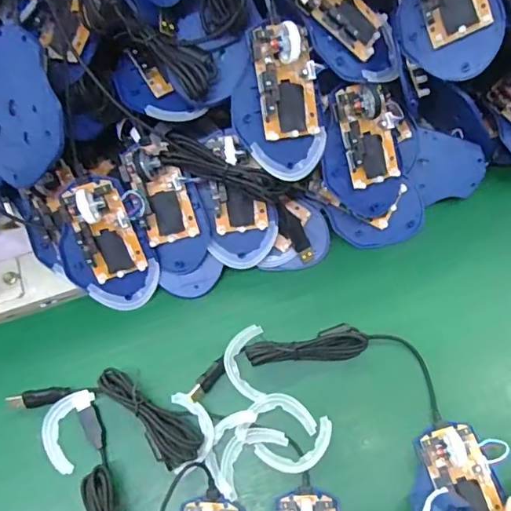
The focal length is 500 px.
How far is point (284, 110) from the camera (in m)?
0.366
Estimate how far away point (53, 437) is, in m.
0.406
